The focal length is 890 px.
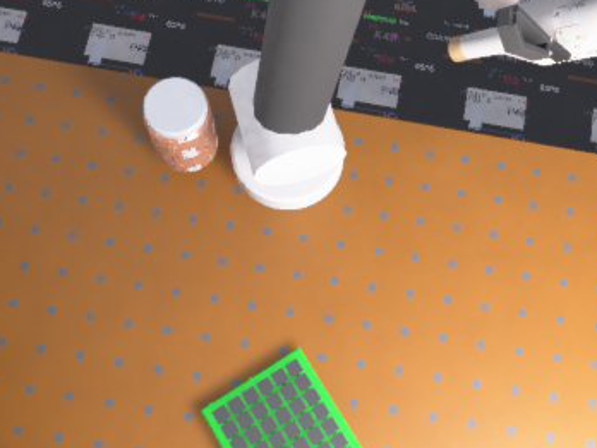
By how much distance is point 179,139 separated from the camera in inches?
39.63

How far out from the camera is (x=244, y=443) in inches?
39.39

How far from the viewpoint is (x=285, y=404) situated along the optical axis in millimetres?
1015

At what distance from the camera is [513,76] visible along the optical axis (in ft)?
7.145

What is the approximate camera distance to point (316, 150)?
0.947 m

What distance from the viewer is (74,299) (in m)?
1.064
